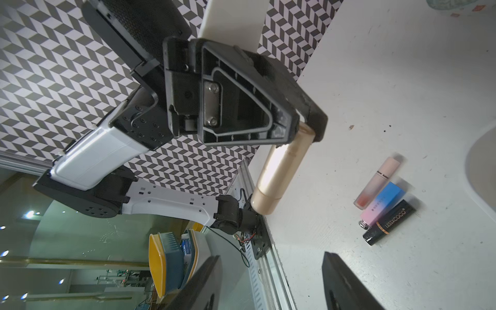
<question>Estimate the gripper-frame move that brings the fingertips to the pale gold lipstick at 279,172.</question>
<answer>0.7 cm to the right; 3.2 cm up; 3.6 cm forward</answer>
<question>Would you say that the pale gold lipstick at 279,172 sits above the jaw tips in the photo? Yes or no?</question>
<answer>yes</answer>
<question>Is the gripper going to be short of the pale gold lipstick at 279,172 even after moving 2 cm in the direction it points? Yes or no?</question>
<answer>yes</answer>
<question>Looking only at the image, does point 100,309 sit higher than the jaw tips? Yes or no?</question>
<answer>no</answer>
